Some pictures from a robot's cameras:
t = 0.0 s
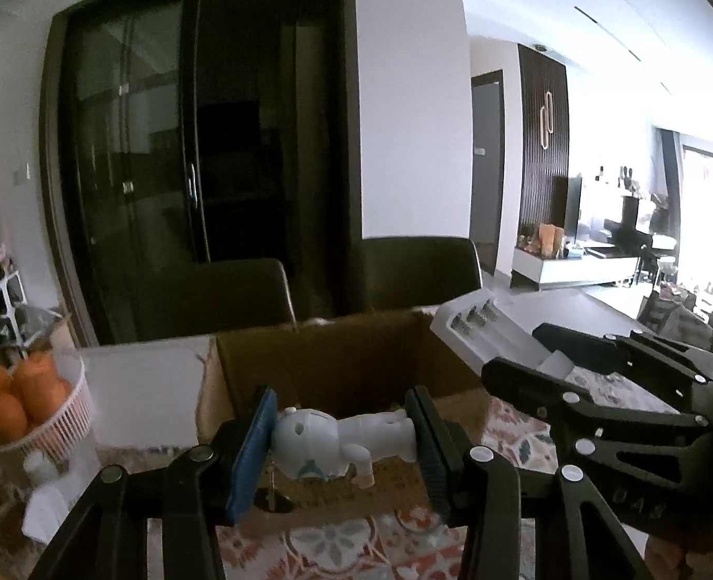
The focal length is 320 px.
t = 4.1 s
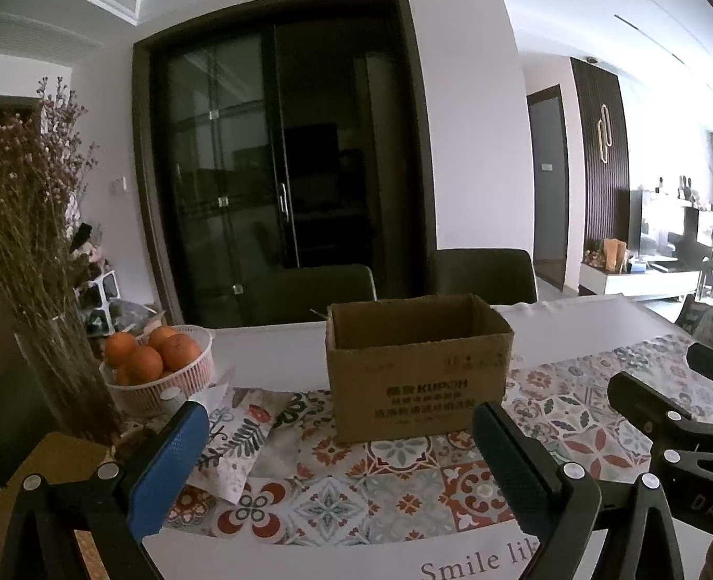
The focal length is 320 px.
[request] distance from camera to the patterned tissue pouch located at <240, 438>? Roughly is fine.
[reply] About 35 centimetres.
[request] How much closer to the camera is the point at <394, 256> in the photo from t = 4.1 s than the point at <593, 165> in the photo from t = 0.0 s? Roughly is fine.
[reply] 68 centimetres.
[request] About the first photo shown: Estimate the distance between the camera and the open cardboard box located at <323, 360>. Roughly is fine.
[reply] About 34 centimetres.
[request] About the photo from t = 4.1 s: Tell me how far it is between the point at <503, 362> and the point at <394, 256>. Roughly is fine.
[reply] About 150 centimetres.
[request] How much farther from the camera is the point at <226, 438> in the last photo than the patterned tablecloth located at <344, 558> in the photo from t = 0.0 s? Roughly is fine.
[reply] 13 centimetres.
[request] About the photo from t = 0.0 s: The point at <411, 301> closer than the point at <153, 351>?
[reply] No.
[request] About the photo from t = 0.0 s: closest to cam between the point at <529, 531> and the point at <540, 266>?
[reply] The point at <529, 531>.
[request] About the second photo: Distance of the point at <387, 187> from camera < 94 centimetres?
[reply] No.
